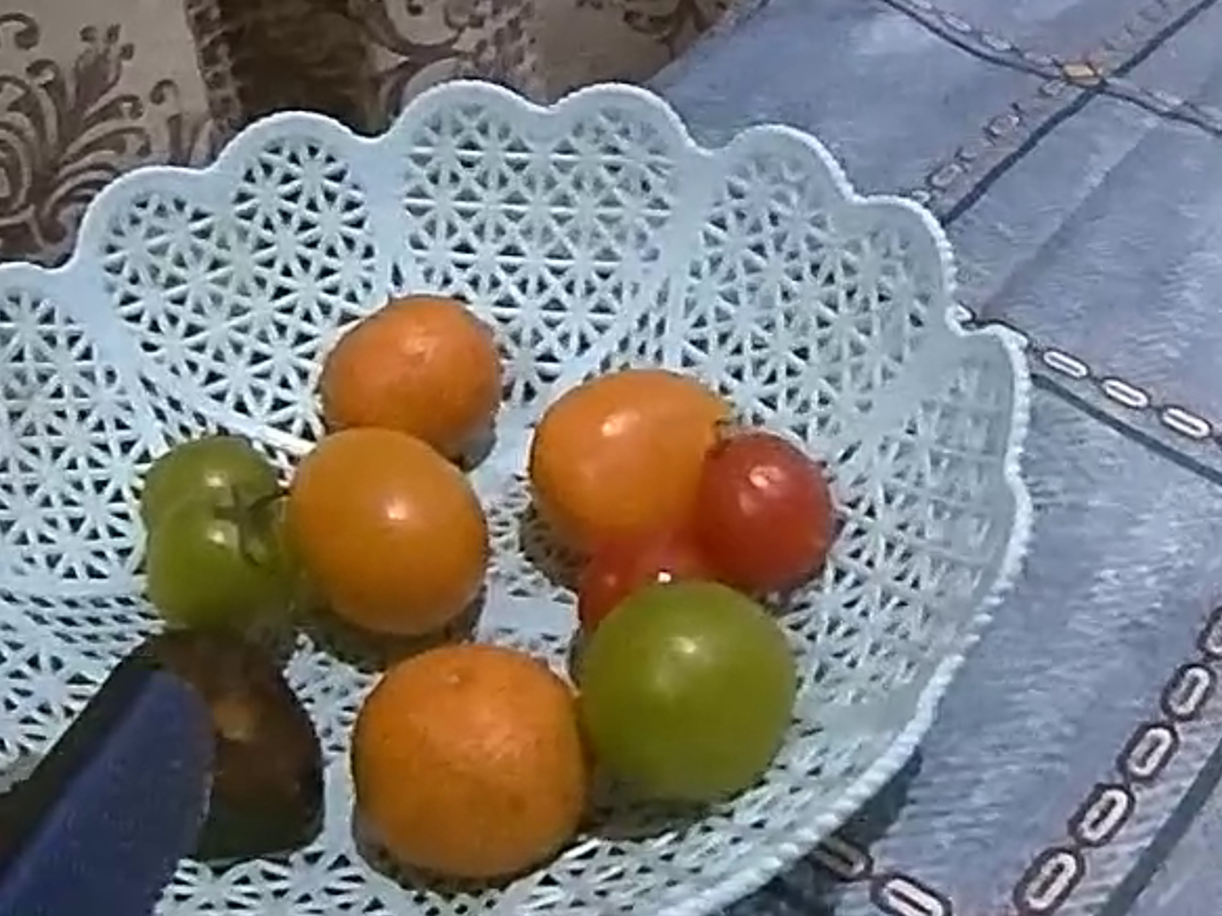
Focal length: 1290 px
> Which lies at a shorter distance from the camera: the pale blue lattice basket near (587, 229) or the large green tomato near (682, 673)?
The large green tomato sits closer.
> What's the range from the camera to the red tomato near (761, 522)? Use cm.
It's 22.1cm away.
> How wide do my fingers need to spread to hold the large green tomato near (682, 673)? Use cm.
3.2cm
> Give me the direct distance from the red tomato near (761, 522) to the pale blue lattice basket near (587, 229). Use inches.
Around 4.0in.
